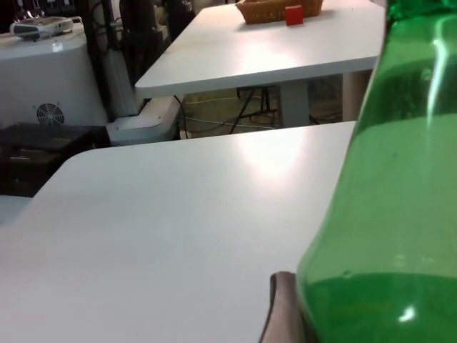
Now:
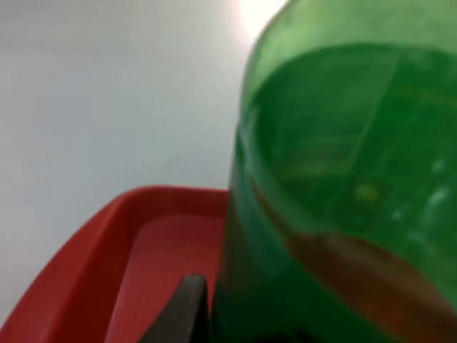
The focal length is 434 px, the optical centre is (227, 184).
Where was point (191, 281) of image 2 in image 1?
on the gripper
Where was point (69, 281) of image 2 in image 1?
out of view
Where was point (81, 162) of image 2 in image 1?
out of view
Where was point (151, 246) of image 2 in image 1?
out of view
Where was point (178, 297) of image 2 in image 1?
on the gripper
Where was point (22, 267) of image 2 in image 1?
out of view
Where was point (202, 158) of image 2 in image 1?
out of view
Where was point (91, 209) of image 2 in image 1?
out of view
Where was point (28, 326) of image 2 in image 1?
out of view
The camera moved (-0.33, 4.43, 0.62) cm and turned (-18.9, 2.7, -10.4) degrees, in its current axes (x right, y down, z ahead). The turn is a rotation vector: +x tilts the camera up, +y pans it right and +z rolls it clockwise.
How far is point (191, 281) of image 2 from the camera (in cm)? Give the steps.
In image 1: it moves with the camera, so can't triangulate
Estimated depth ~ 10.9 cm
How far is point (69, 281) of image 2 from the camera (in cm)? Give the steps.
In image 1: out of view, so can't triangulate
Estimated depth ~ 19.7 cm
